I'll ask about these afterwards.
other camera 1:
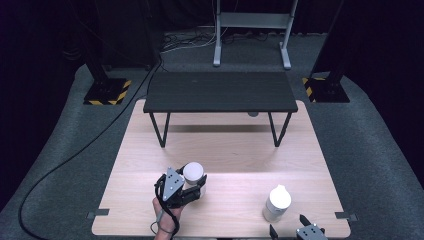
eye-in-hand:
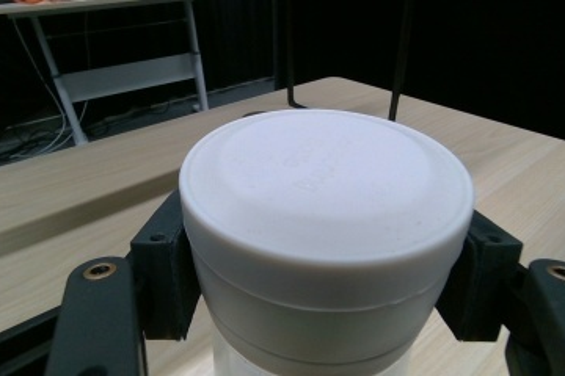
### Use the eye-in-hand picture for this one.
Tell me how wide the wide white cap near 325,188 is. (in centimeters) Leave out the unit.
5.4

